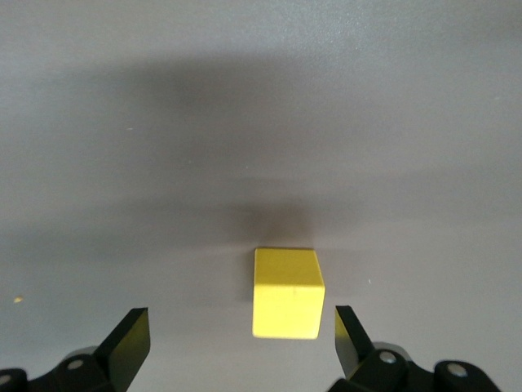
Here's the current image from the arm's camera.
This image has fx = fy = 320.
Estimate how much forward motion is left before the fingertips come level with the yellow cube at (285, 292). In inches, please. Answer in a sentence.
Along the gripper's pointing direction, the yellow cube at (285, 292) lies ahead of the fingertips by 2.0 in.
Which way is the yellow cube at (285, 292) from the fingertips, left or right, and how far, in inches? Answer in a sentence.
Centering the tool tip on the yellow cube at (285, 292) calls for a sideways translation of 1.1 in right.
